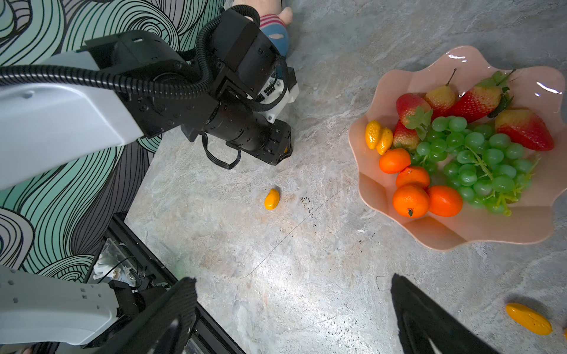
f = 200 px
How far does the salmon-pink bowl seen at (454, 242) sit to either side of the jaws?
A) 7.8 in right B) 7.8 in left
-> A
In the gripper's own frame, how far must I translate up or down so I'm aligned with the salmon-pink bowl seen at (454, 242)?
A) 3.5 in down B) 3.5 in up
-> A
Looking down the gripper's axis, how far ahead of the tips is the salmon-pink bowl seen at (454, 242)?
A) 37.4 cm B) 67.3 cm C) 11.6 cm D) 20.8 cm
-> C
